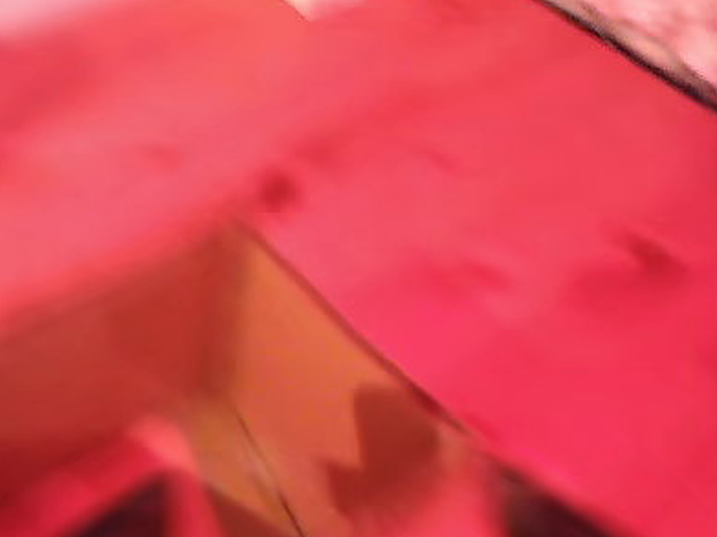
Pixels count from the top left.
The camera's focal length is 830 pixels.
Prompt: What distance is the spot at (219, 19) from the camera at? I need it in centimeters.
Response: 60.2

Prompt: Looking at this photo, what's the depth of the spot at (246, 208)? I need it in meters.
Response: 0.492

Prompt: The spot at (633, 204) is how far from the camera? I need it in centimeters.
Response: 55.1

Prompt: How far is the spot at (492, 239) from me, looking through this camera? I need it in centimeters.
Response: 51.1

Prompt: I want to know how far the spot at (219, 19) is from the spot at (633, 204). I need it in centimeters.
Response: 31.4

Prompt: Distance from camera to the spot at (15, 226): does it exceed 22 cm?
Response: yes

